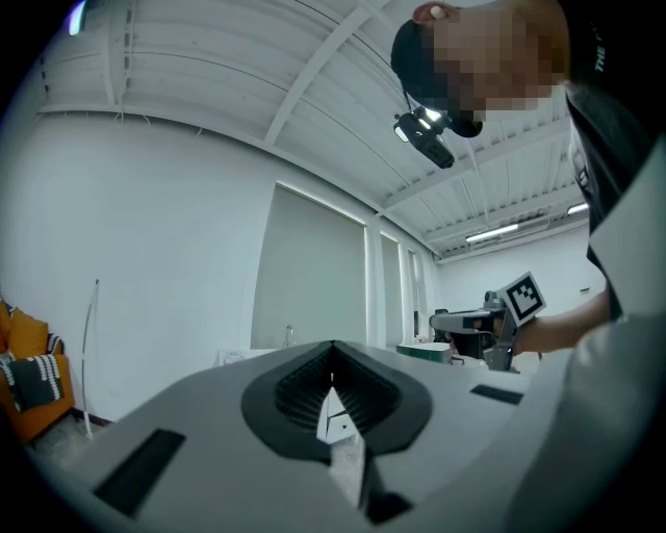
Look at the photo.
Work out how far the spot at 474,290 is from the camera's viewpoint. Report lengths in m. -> approximately 3.453 m
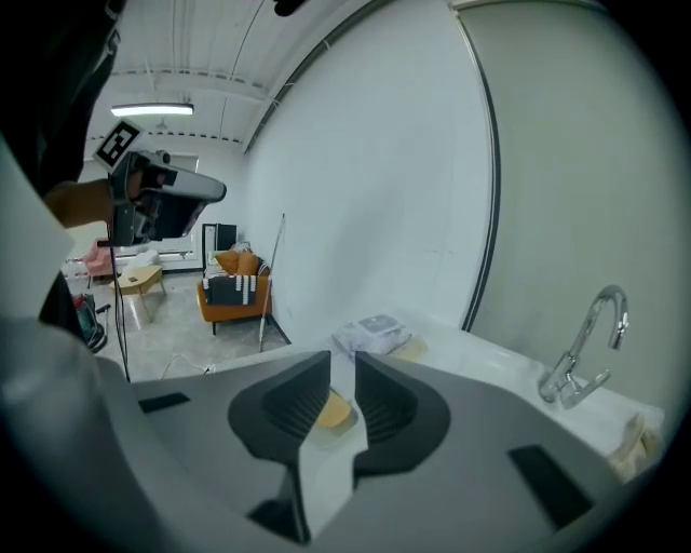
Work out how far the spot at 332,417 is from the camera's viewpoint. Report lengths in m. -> approximately 0.183 m
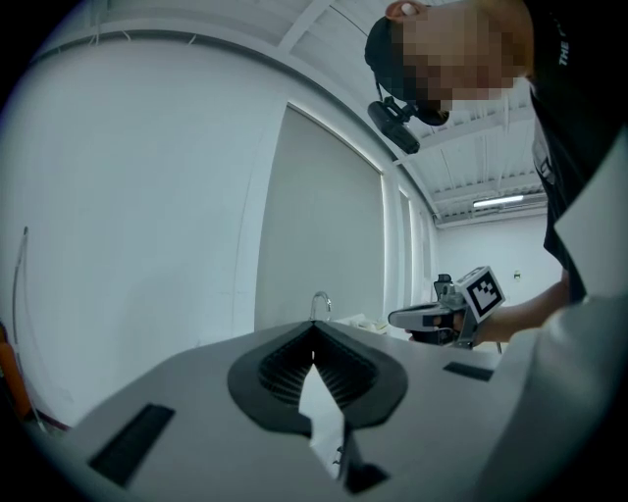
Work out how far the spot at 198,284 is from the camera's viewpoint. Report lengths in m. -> approximately 0.484 m
